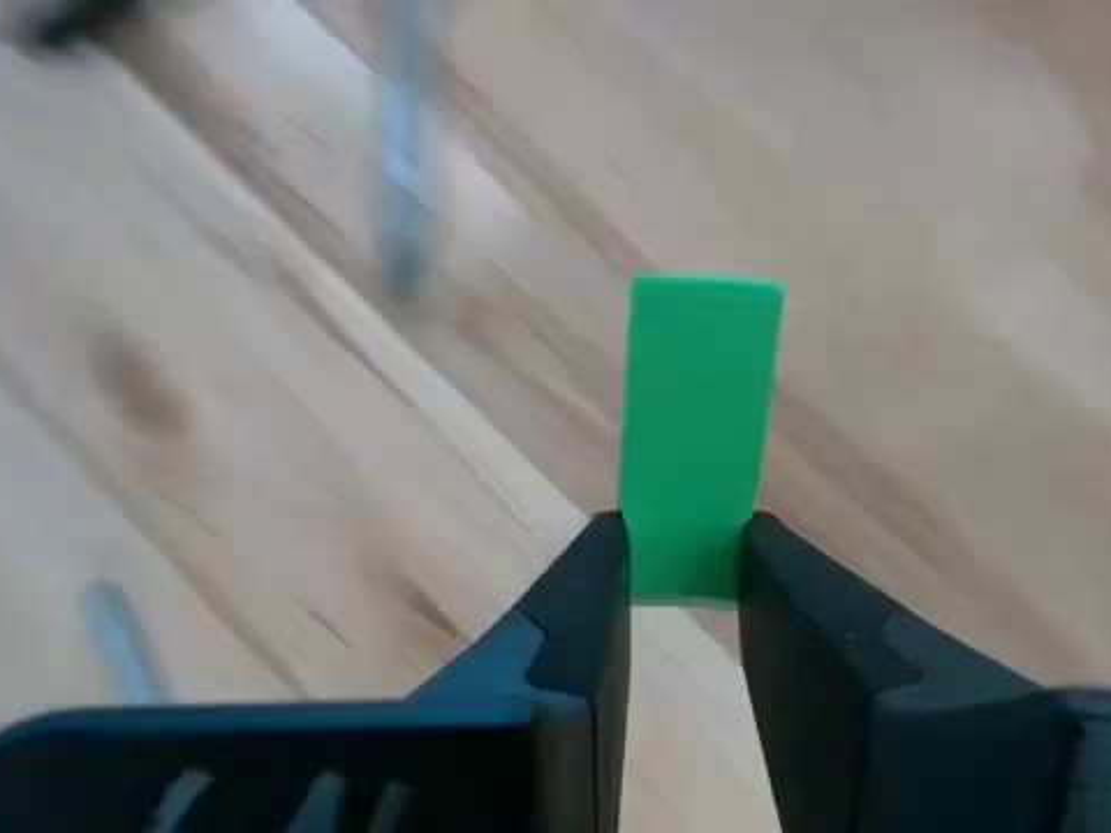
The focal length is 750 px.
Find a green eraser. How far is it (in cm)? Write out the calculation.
Location: (704, 320)
Edge pixels: (678, 599), (709, 279)
Apparent size = √((709 − 678)² + (599 − 279)²) = 321 px
Real size ≈ 4.4 cm
Distance = focal length × real size ÷ apparent size = 750 × 4.4 ÷ 321 = 10.3 cm
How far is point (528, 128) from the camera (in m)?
0.17
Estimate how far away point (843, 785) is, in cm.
6.6
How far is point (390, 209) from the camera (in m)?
0.18
